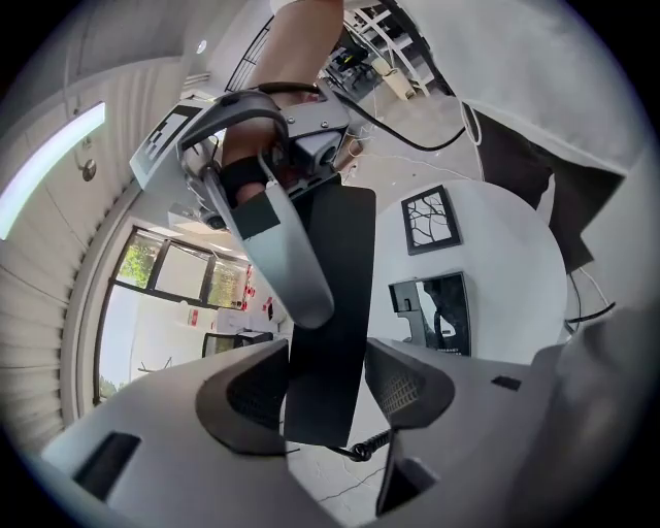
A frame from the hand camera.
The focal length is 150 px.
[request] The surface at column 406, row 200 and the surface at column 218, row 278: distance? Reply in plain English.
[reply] 2.75 metres
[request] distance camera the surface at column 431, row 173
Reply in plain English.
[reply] Looks like 1.02 metres.
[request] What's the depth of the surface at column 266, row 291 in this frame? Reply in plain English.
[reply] Its depth is about 2.01 metres.
